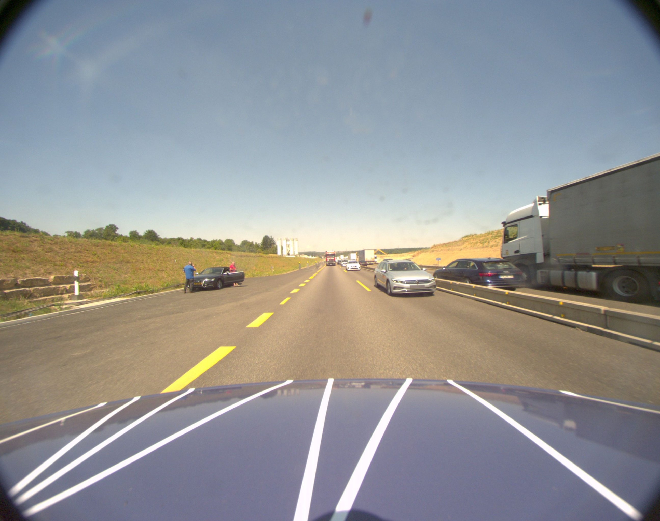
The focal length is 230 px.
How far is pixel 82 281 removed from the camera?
11460mm

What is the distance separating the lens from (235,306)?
8937 mm

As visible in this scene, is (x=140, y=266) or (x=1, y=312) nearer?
(x=1, y=312)

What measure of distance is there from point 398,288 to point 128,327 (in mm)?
9564

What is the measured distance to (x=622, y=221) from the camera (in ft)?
22.1

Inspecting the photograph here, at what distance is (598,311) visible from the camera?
646cm

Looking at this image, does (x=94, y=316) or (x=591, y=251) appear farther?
(x=94, y=316)

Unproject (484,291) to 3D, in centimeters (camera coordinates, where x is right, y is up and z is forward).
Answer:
(484, -91, 731)

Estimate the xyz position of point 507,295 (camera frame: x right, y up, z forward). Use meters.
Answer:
(4.84, -0.91, 6.39)

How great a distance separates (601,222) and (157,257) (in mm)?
24720

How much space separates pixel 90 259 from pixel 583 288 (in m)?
22.9

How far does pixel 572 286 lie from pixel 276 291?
12.6 meters

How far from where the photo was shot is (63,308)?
861cm

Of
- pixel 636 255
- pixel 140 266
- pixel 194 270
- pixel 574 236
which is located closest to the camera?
pixel 636 255

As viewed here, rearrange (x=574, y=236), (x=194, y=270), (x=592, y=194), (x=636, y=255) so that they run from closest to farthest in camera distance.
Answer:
(x=636, y=255) < (x=592, y=194) < (x=574, y=236) < (x=194, y=270)

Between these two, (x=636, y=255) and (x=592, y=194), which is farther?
(x=592, y=194)

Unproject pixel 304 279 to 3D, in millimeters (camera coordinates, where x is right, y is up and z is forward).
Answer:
(-2362, -1460, 20523)

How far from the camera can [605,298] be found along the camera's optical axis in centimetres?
808

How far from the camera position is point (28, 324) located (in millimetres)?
7172

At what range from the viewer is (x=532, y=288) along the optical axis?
7.49 m

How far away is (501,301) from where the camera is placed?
659cm

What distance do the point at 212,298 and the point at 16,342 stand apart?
5.92 metres

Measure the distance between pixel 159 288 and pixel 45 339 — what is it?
31.5 ft
